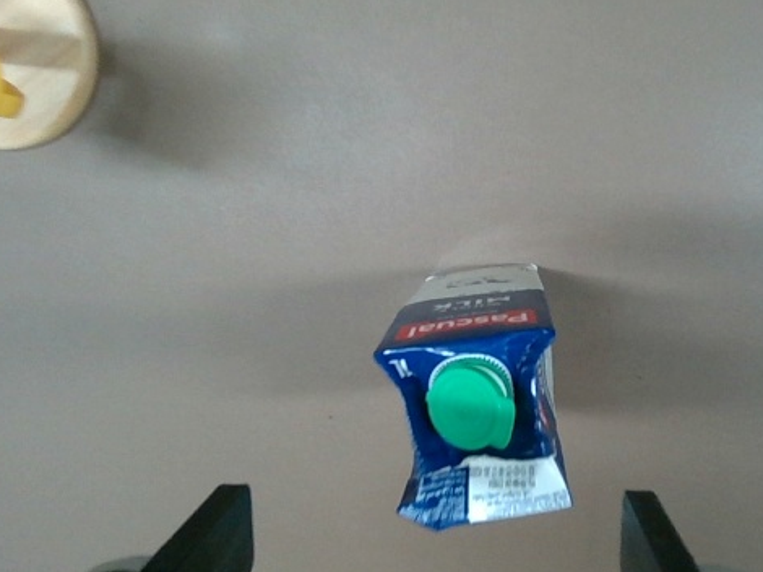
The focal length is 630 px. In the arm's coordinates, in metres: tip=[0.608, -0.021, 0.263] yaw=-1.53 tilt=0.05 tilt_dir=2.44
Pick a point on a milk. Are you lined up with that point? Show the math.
Milk: at (476, 397)
Spot straight below the gripper: (455, 433)
Error right in the image ≈ 0.008 m
Error up in the image ≈ 0.015 m
Image right, in the arm's axes = (cos(yaw), sin(yaw)) = (cos(-1.53), sin(-1.53)) = (0.041, -0.999)
Image up, in the arm's axes = (-sin(yaw), cos(yaw)) = (0.999, 0.041)
Move = error right × image right + error up × image up = 0.008 × (0.041, -0.999) + 0.015 × (0.999, 0.041) = (0.015, -0.007) m
Goal = tip + move = (0.608, -0.021) + (0.015, -0.007) = (0.623, -0.028) m
Distance to move = √(0.015² + (-0.007)²) = 0.017 m
Lined up (within 0.02 m)? 0.017 < 0.02, so yes
